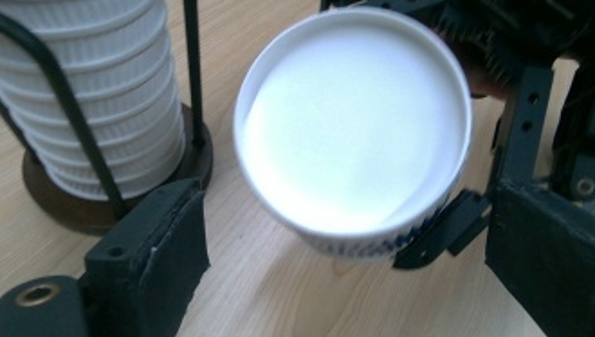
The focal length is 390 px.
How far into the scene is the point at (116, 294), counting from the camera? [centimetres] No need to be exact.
roughly 6 centimetres

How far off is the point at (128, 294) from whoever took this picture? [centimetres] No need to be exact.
roughly 6 centimetres

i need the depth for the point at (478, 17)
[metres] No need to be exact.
roughly 0.14 metres

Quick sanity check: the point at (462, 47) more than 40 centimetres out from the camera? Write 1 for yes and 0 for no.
0

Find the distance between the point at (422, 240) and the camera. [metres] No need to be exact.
roughly 0.13 metres

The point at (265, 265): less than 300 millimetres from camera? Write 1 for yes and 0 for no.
1

